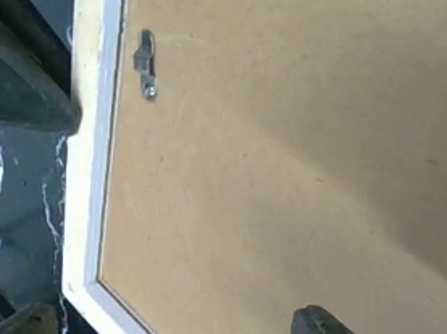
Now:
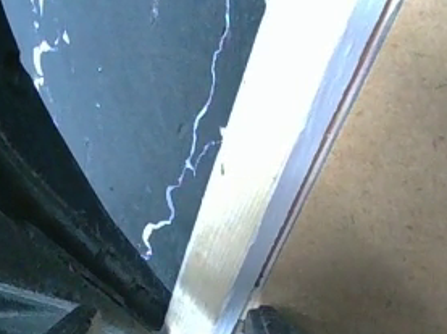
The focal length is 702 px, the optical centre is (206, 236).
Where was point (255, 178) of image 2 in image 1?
out of view
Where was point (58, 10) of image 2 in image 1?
out of view
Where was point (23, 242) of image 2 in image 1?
out of view
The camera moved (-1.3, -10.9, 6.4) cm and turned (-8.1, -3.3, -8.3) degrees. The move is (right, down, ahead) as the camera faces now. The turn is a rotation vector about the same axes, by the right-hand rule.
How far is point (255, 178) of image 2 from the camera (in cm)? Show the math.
Same point in image 1: out of view, so can't triangulate
Estimated depth ≈ 12.6 cm
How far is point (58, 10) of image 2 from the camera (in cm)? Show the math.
Same point in image 1: out of view, so can't triangulate
Estimated depth ≈ 21.6 cm
